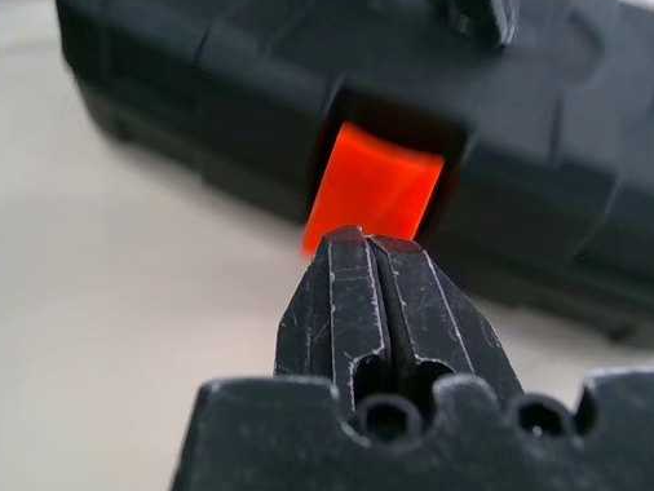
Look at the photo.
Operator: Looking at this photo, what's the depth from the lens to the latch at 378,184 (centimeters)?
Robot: approximately 12.5 centimeters
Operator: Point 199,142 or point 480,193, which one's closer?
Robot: point 480,193
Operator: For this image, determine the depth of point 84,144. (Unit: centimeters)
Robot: approximately 19.6 centimeters
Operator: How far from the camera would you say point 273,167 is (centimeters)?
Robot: approximately 14.6 centimeters
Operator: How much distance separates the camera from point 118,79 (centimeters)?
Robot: approximately 14.8 centimeters
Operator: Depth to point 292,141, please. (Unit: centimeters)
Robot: approximately 13.5 centimeters
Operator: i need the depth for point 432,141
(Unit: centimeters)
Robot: approximately 12.7 centimeters
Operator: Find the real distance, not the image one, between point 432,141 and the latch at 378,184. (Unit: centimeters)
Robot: approximately 1.8 centimeters
